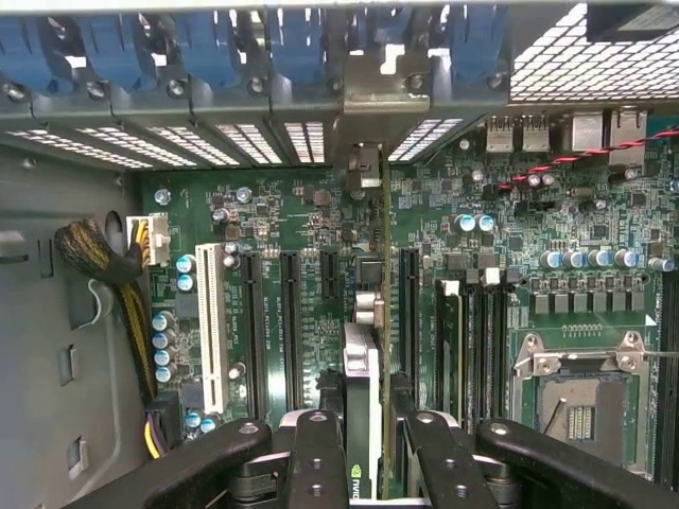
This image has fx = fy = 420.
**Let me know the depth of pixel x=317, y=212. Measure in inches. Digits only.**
8.6

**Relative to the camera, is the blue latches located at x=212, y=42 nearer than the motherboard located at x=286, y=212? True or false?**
True.

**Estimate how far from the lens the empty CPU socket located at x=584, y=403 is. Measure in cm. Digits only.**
22.7

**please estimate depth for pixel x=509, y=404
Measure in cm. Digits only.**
22.8

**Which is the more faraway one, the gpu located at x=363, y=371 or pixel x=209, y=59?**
gpu located at x=363, y=371

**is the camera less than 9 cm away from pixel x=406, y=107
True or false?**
False.

